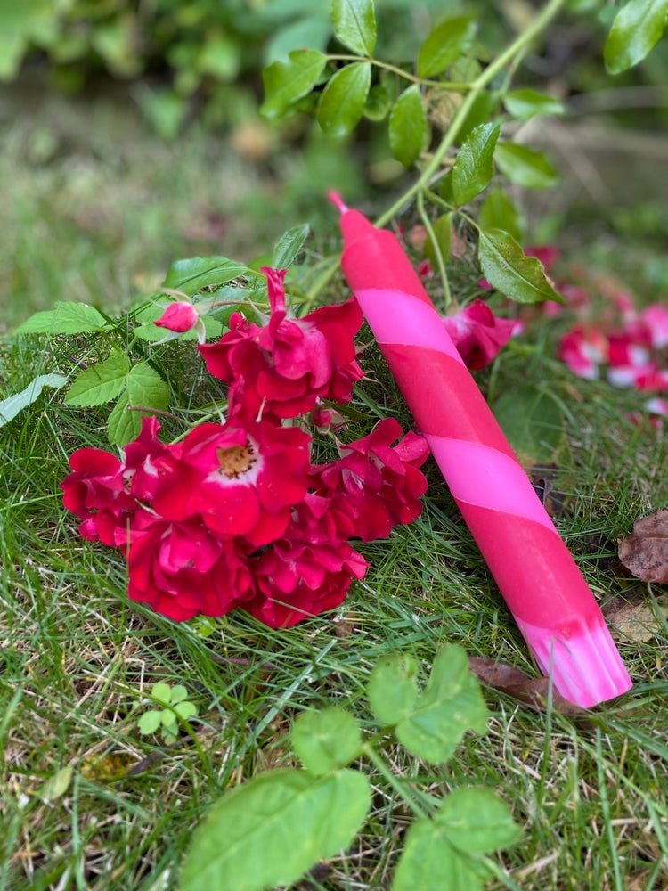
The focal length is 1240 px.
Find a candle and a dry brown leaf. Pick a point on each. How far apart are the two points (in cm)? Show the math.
Candle: at (483, 471), depth ≈ 36.8 cm
Dry brown leaf: at (522, 686), depth ≈ 35.1 cm
Difference across the image ≈ 6.1 cm
Depth difference = 36.8 − 35.1 = 1.7 cm
Total distance = √(difference across the image² + depth difference²) = √(6.1² + 1.7²) = 6.3 cm
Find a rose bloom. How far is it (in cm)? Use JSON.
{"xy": [289, 355], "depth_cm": 33.6}
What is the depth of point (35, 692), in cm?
34.2
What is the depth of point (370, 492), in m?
0.361
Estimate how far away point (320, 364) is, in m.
0.340
